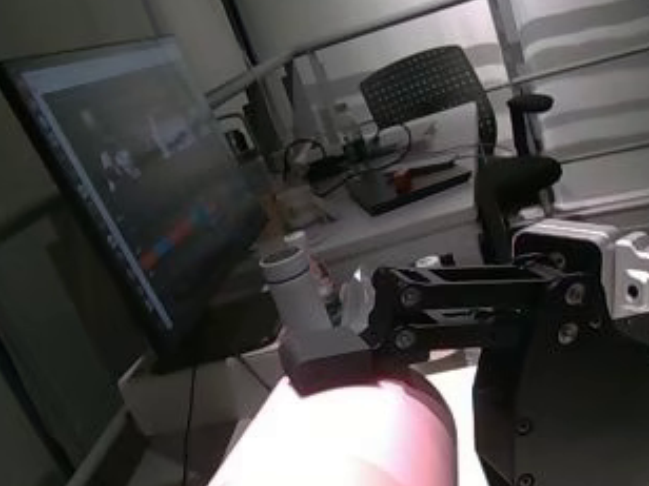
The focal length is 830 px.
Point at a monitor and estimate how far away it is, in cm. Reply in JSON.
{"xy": [131, 146], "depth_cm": 109.3}
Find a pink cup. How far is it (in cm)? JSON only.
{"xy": [338, 482], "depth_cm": 15.0}
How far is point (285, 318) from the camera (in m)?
1.15
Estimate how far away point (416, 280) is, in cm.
19.9
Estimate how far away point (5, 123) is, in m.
1.53
